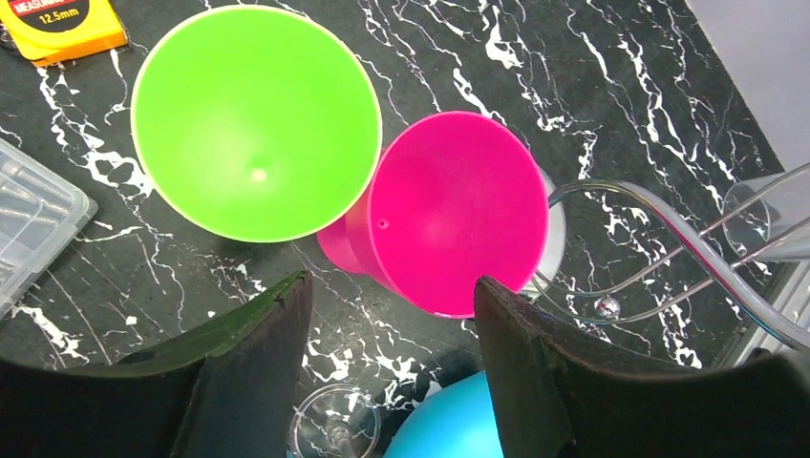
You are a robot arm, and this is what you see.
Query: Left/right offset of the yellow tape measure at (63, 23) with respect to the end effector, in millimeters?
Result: Roughly 198 mm left.
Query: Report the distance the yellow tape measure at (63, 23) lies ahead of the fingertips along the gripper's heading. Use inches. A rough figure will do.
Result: 7 in in the pointing direction.
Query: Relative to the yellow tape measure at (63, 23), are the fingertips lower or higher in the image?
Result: The fingertips are lower in the image.
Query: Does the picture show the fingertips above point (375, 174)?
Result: No.
